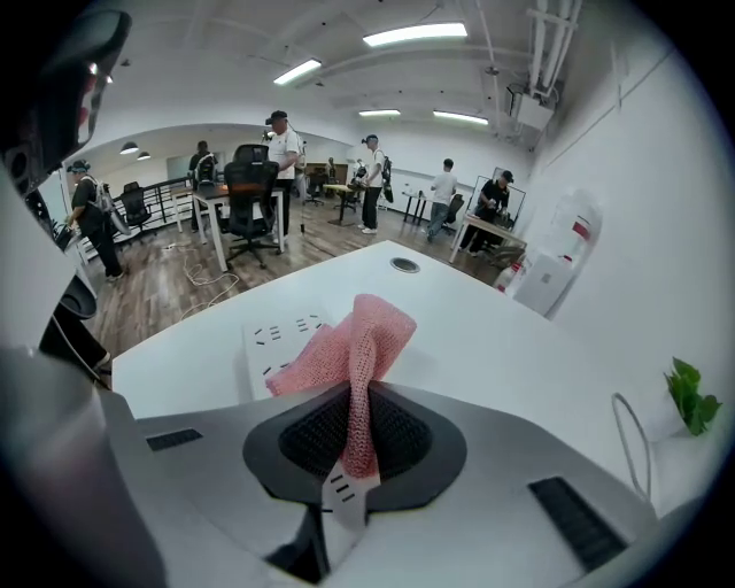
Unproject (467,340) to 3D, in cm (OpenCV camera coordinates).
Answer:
(14.7, 6.3, 22.3)

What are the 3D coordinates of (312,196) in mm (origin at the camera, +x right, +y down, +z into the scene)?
(-1458, -2809, 4445)

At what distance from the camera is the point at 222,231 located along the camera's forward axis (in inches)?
56.47

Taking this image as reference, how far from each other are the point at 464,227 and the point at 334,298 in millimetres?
2754

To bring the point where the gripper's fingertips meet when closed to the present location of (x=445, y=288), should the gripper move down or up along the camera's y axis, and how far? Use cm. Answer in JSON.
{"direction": "up", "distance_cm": 6.8}

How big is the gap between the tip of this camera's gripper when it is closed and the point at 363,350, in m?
0.023

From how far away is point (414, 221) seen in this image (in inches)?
186.10

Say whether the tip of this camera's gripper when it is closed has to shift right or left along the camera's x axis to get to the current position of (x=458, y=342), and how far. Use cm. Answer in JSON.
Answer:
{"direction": "right", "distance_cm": 13.5}

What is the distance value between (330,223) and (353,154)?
4082 millimetres

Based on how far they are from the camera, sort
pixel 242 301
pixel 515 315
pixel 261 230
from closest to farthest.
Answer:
1. pixel 242 301
2. pixel 515 315
3. pixel 261 230

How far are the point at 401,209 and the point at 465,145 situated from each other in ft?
8.847

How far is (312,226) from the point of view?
3014mm

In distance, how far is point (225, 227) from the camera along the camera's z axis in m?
1.427

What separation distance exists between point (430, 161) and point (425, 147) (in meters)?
0.447

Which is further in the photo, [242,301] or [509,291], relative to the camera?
[509,291]

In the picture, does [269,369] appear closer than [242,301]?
Yes

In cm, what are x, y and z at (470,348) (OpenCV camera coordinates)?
(14.4, 7.1, 21.2)

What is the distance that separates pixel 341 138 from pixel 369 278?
653.6 centimetres

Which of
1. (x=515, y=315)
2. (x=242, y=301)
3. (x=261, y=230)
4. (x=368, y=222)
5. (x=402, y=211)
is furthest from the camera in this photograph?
(x=402, y=211)

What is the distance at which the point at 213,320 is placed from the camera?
176 mm

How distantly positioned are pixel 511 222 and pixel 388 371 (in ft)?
15.438

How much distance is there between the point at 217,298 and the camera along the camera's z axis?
1.226 meters

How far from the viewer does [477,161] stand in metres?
3.457

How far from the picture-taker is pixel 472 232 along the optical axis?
3.051 meters

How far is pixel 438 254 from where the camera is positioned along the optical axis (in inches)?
114.02

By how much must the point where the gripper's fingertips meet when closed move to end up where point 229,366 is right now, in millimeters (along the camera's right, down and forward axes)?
(-126, 16, 33)

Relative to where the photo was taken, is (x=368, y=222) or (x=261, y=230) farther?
(x=368, y=222)
